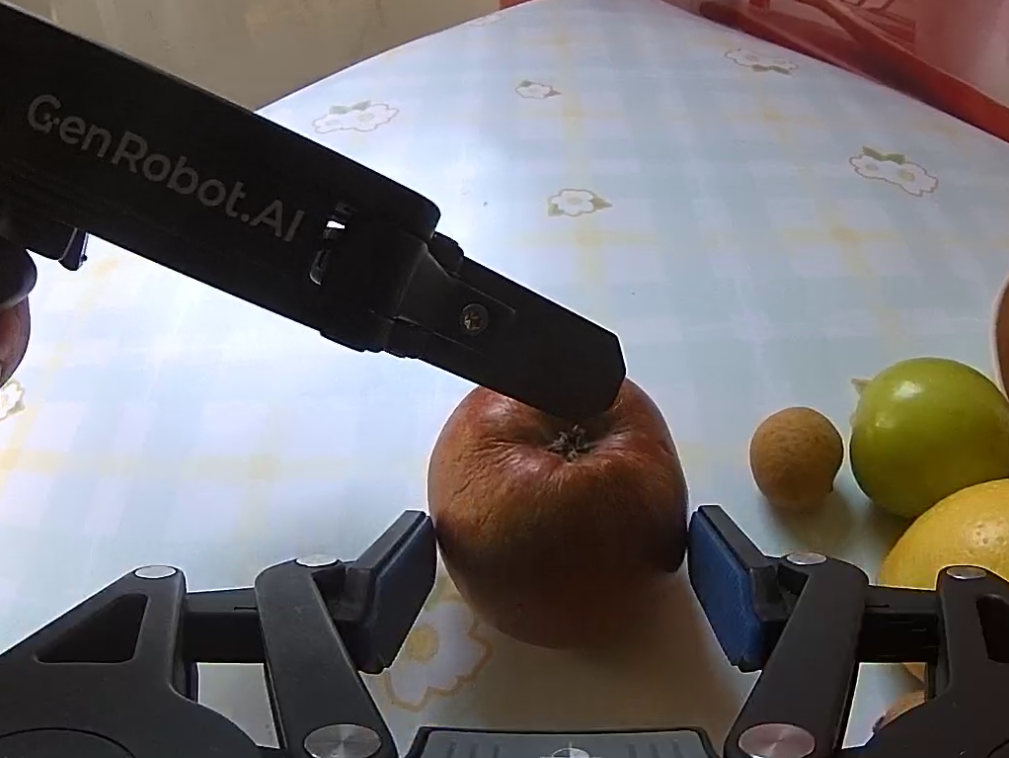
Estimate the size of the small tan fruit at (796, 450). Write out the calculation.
True size ≈ 2.8 cm
Edge pixels: (796, 407), (796, 510)
Size in the image = 510 - 407 = 103 px
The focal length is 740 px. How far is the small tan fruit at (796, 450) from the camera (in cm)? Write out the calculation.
Distance from the camera = focal length × true size / size in the image = 740 × 2.8 / 103 = 20.1 cm
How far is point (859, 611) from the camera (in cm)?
8.2
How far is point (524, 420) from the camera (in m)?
0.129
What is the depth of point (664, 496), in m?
0.127
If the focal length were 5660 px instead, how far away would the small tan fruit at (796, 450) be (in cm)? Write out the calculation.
Distance from the camera = focal length × true size / size in the image = 5660 × 2.8 / 103 = 153.9 cm
